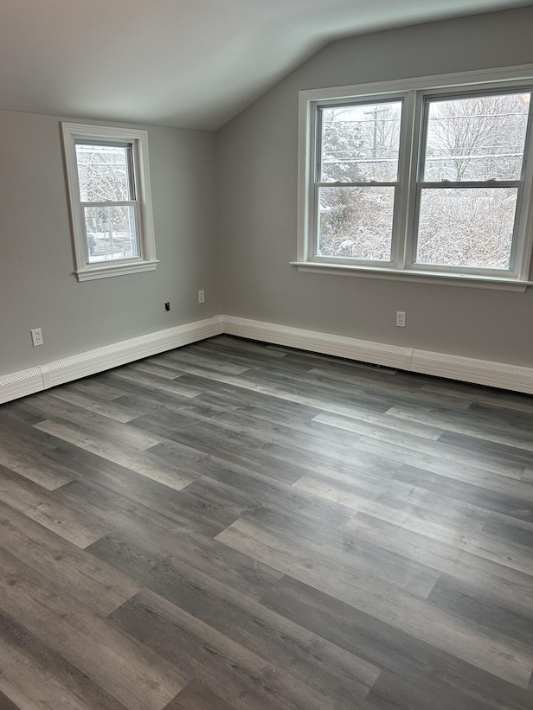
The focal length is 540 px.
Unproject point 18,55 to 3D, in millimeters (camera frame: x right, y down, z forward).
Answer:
(-1386, -1673, 2988)

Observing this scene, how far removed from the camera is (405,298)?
14.0ft

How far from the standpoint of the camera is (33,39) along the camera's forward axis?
9.57 ft

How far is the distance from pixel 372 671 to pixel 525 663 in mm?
492

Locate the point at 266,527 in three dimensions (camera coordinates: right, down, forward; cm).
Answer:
(0, 76, 238)

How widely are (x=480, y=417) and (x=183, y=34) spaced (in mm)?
3113

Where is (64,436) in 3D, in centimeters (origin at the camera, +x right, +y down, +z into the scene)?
(-121, 49, 323)

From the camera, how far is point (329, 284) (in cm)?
464

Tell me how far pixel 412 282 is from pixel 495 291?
0.62m

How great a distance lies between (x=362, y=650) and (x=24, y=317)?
3.11 metres

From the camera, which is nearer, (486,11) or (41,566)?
(41,566)

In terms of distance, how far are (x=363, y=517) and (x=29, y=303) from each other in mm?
2742

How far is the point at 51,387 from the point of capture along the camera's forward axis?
3.96 meters

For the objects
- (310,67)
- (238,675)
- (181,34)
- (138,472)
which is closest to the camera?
(238,675)

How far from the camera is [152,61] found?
3.57 m

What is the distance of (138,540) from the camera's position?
230cm

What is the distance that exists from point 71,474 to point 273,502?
108 cm

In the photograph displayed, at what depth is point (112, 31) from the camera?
3.12 meters

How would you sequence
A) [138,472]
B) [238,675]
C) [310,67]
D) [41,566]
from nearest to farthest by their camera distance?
1. [238,675]
2. [41,566]
3. [138,472]
4. [310,67]

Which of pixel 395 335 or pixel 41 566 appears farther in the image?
pixel 395 335

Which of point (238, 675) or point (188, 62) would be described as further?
point (188, 62)

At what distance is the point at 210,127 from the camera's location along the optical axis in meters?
4.88

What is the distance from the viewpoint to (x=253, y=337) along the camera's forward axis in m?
5.22
